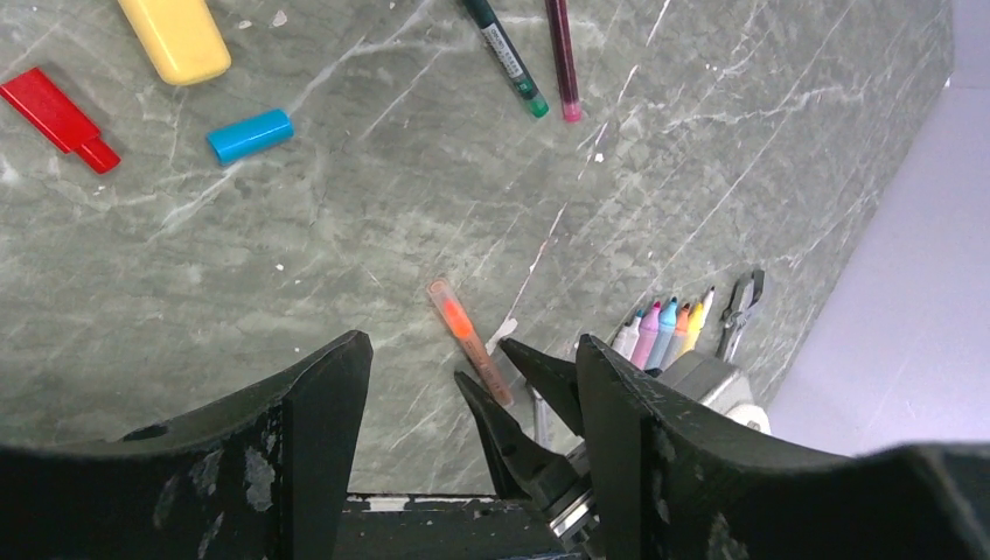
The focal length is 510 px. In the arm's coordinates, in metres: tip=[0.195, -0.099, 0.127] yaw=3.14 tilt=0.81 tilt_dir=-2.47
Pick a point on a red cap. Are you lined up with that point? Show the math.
Red cap: at (29, 92)
Where the gripper would land if it went straight down: (319, 238)
Error right in the picture ≈ -0.085 m
Error up in the picture ≈ 0.067 m
Picture right, in the arm's axes = (cos(yaw), sin(yaw)) = (cos(3.14), sin(3.14)) = (-1.000, 0.002)
Picture up, in the arm's axes = (-sin(yaw), cos(yaw)) = (-0.002, -1.000)
Move = error right × picture right + error up × picture up = -0.085 × (-1.000, 0.002) + 0.067 × (-0.002, -1.000) = (0.085, -0.067) m
Goal = tip + move = (0.195, -0.099) + (0.085, -0.067) = (0.280, -0.166) m
Distance to move = √(0.085² + (-0.067)²) = 0.108 m
Lined up (within 0.02 m)? 0.108 ≥ 0.02, so no
